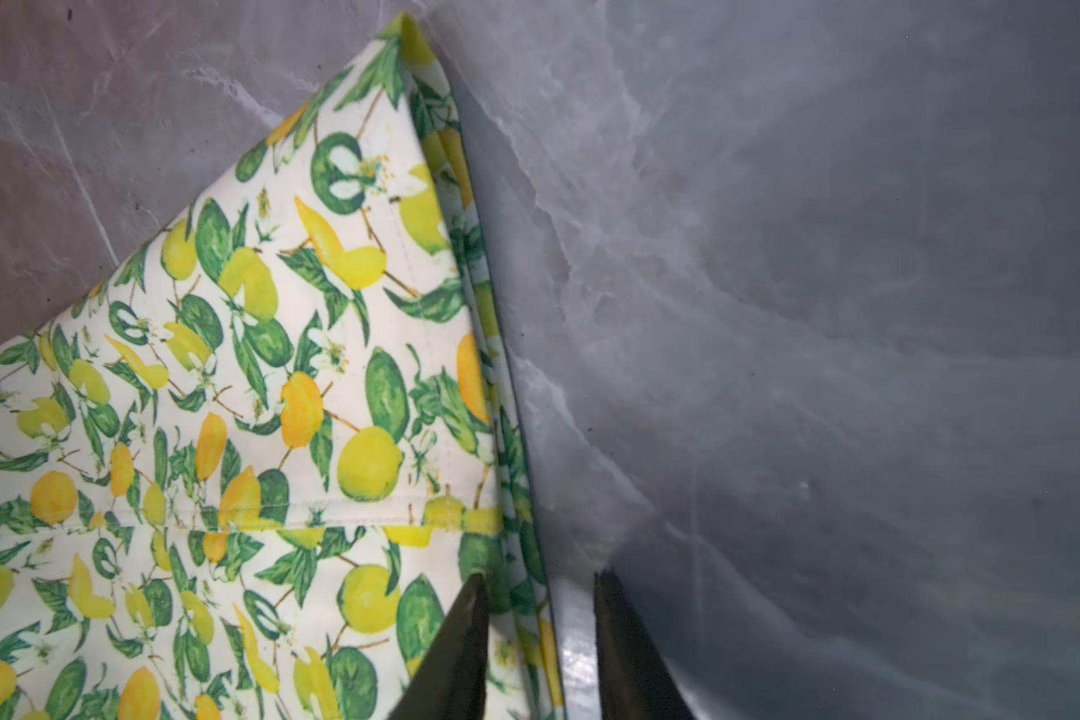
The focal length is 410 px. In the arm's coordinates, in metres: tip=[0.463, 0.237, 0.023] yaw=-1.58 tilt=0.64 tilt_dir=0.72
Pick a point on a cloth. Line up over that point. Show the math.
Cloth: pixel (244, 457)
Going straight down, the gripper lands at: (562, 577)
Offset right in the picture ≈ -0.122 m
Offset up in the picture ≈ 0.018 m
Picture right, in the arm's axes = (cos(yaw), sin(yaw)) = (cos(-1.58), sin(-1.58)) = (-0.009, -1.000)
Picture up, in the arm's axes = (-sin(yaw), cos(yaw)) = (1.000, -0.009)
Move = offset right × picture right + offset up × picture up = -0.122 × (-0.009, -1.000) + 0.018 × (1.000, -0.009) = (0.019, 0.122) m
Goal = tip + move = (0.463, 0.237) + (0.019, 0.122) = (0.482, 0.359) m
Length of the move = √(0.019² + 0.122²) = 0.123 m
Already lined up (within 0.02 m)? 0.123 ≥ 0.02, so no
